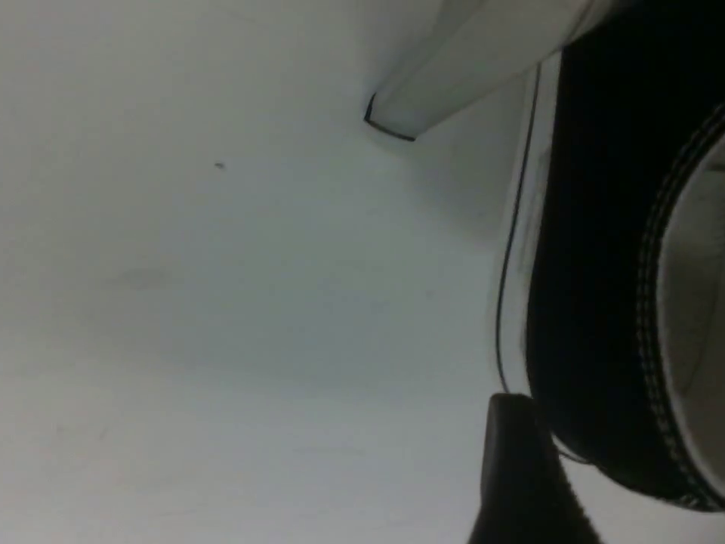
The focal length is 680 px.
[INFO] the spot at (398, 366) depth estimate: 0.278 meters.
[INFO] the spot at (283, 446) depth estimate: 0.270 meters.
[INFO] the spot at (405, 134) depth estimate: 0.266 meters.
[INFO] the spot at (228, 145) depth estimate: 0.261 meters.
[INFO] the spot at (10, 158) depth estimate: 0.248 meters.
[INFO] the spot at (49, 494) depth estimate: 0.255 meters.
